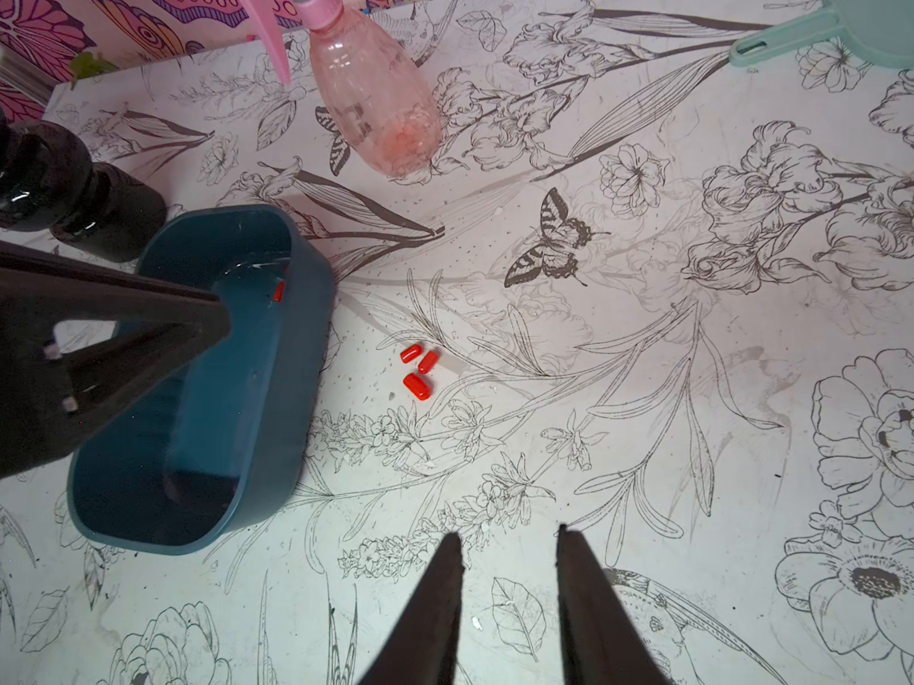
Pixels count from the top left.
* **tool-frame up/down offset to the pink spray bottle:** 10.9 cm up
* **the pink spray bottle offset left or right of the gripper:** 10.8 cm left
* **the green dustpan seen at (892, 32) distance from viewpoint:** 29.0 cm
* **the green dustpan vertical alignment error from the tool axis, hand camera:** 14.9 cm up
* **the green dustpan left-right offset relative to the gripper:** 28.5 cm right
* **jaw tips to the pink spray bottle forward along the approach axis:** 28.9 cm
